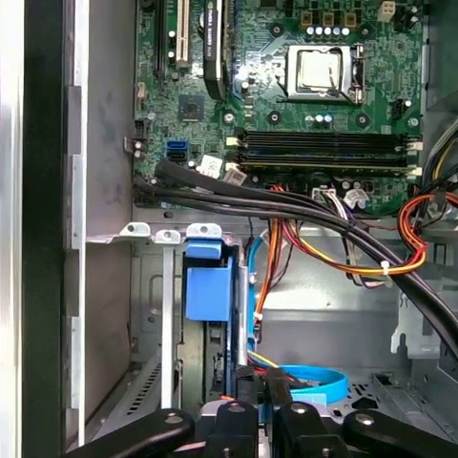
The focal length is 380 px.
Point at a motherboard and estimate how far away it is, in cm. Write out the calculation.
Location: (293, 94)
Edges: (135, 102), (420, 108)
Span in the image = sqrt((420 - 135)**2 + (108 - 102)**2) = 285 px
True span ~ 24.3 cm
Depth = focal length * true span / span in the image = 380 * 24.3 / 285 = 32.4 cm
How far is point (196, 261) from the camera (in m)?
0.187
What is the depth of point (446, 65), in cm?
29.8
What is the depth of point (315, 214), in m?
0.260
